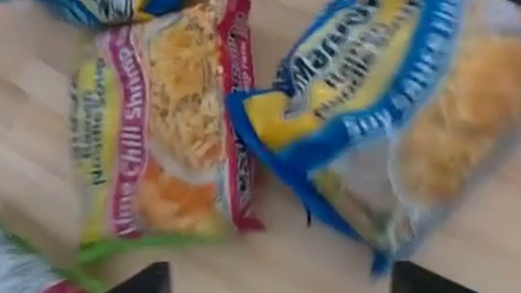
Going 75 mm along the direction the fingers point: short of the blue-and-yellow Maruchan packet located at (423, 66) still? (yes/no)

Yes.

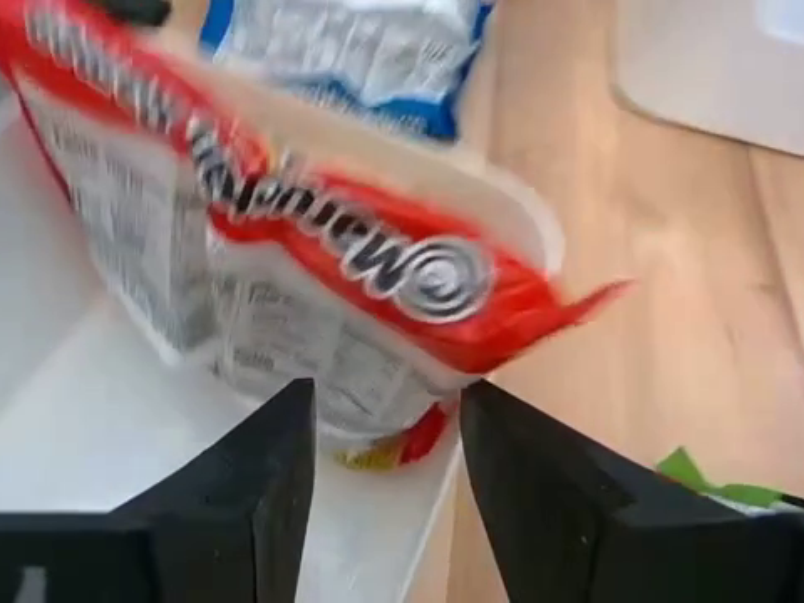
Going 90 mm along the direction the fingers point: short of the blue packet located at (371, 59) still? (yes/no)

Yes.

